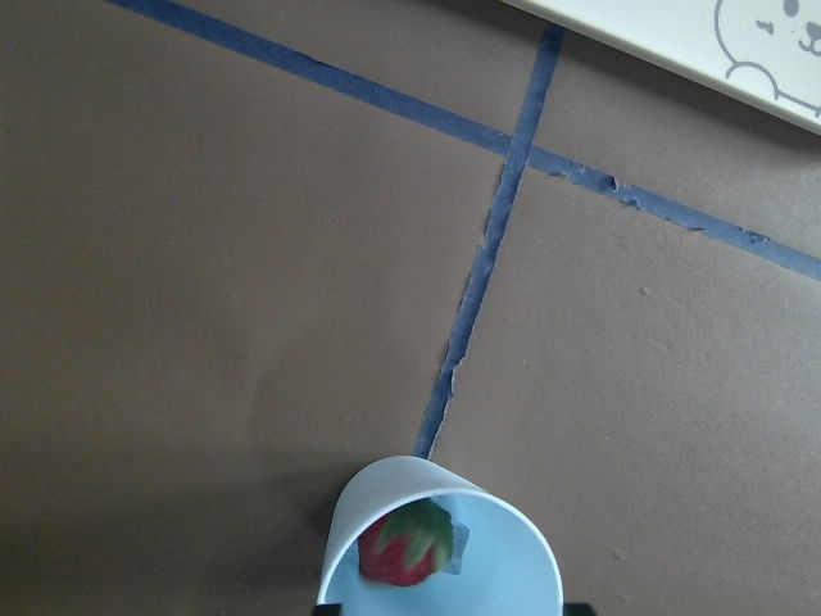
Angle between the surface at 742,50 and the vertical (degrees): 89
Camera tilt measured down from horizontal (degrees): 79
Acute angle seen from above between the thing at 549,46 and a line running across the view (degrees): 72
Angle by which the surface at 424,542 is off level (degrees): 15
